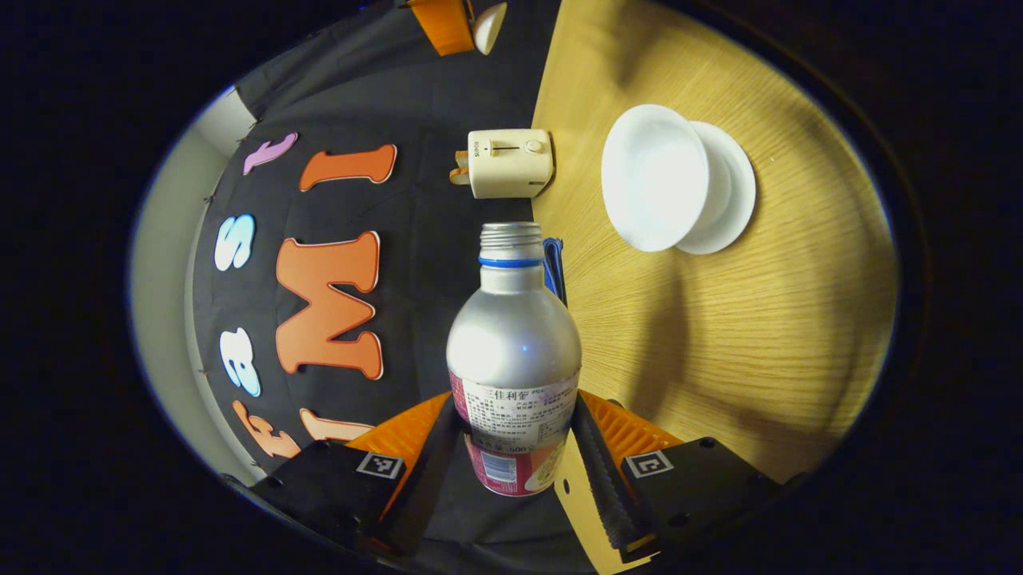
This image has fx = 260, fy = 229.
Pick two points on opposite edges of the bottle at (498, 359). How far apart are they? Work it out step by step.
Physical size: about 5.5 cm
Opposite edges: (447, 359), (580, 359)
Size in the image = 580 - 447 = 133 px
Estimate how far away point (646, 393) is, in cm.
18.1
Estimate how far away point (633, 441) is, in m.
0.082
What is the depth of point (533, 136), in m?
0.380
